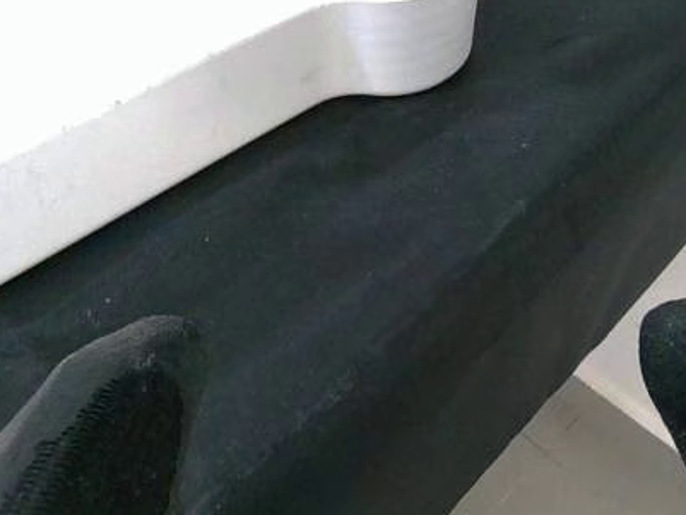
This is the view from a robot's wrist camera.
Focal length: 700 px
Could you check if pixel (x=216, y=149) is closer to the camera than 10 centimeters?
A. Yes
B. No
B.

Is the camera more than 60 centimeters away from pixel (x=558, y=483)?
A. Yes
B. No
A.

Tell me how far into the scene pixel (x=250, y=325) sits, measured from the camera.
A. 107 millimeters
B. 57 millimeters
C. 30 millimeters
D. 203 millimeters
D.

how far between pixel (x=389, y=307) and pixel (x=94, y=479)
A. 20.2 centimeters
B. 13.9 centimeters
B.

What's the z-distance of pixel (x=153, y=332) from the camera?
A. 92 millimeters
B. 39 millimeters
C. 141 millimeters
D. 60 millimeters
A.

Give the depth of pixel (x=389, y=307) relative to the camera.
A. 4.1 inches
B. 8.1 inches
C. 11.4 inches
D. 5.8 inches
B.

